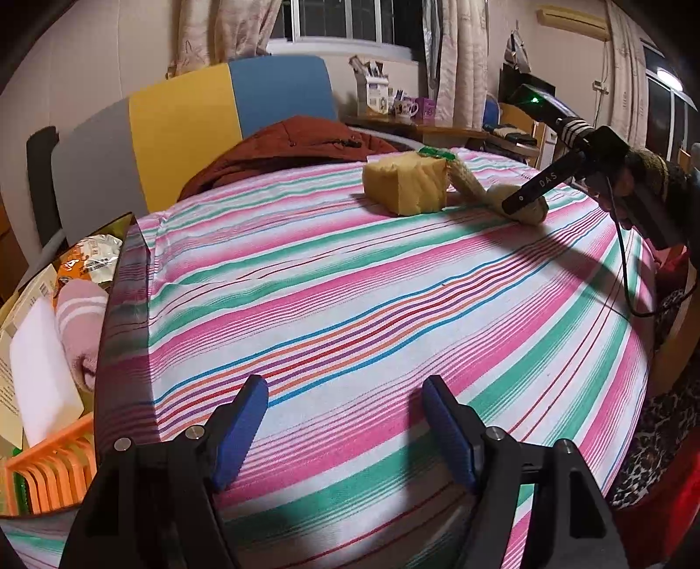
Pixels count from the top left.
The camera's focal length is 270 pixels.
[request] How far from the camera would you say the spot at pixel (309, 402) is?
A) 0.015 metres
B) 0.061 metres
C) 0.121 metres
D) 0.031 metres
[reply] C
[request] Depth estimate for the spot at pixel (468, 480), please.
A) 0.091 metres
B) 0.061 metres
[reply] B
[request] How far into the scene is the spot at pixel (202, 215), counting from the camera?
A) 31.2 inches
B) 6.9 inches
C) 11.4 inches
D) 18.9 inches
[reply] C
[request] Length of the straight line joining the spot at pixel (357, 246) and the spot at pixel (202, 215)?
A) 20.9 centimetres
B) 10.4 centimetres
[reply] A
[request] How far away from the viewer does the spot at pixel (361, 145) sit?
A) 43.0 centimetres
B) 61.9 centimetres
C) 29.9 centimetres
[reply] A
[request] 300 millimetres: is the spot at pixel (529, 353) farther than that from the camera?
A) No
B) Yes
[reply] A
